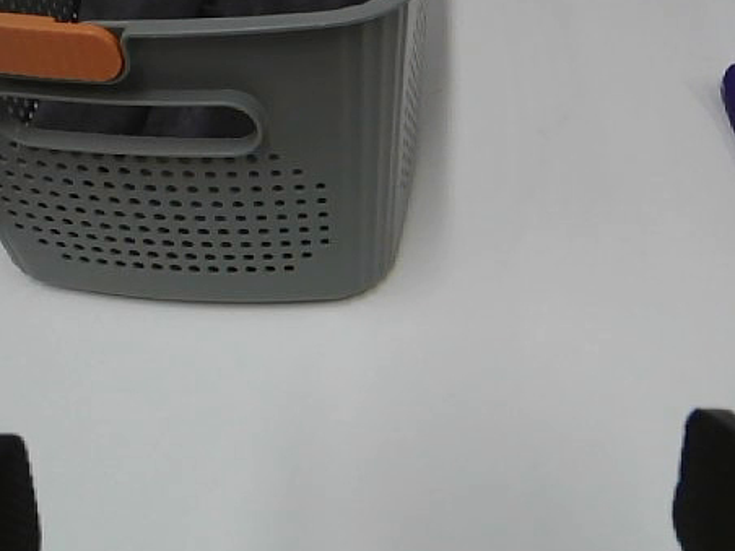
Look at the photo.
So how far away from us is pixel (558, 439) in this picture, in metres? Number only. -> 0.407
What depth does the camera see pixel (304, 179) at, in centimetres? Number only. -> 37.7
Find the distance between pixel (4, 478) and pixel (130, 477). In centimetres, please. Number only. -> 29.9
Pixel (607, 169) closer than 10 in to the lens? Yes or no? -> no
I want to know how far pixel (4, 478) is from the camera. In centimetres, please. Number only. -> 11.0
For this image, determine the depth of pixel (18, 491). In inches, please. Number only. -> 4.5
